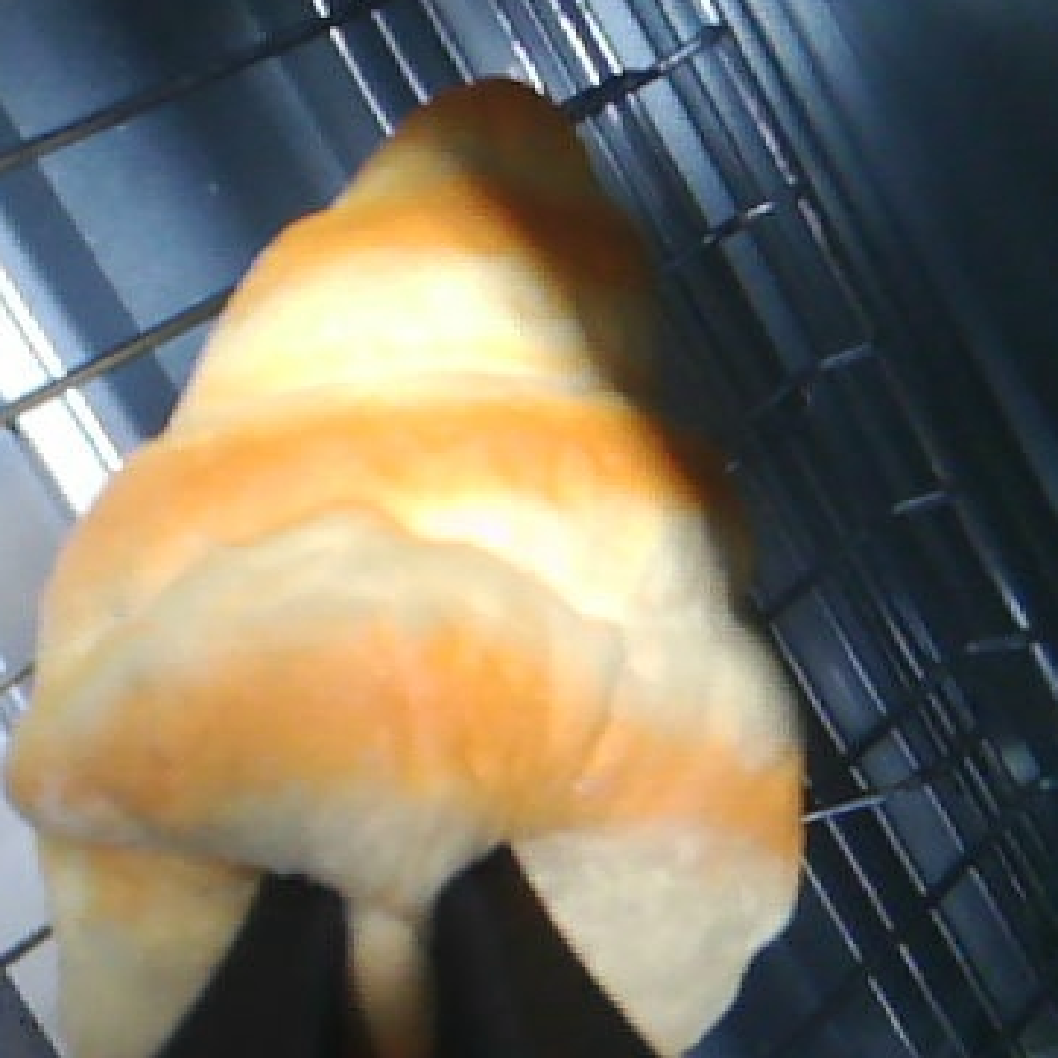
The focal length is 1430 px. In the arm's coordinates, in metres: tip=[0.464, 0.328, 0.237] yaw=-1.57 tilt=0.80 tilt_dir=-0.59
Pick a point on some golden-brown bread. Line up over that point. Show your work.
Golden-brown bread: at (390, 621)
Spot straight below the gripper: (30, 975)
Error right in the image ≈ -0.010 m, after correcting for the viewing angle (in raw pixels, the point is right of the landing spot)
Error up in the image ≈ 0.023 m
Image right, in the arm's axes = (cos(yaw), sin(yaw)) = (cos(-1.57), sin(-1.57)) = (0.001, -1.000)
Image up, in the arm's axes = (-sin(yaw), cos(yaw)) = (1.000, 0.001)
Move = error right × image right + error up × image up = -0.010 × (0.001, -1.000) + 0.023 × (1.000, 0.001) = (0.023, 0.010) m
Target = tip + move = (0.464, 0.328) + (0.023, 0.010) = (0.487, 0.338) m
Length of the move = √(0.023² + 0.010²) = 0.025 m
Lined up to begin with (within 0.02 m)? 0.025 ≥ 0.02, so no
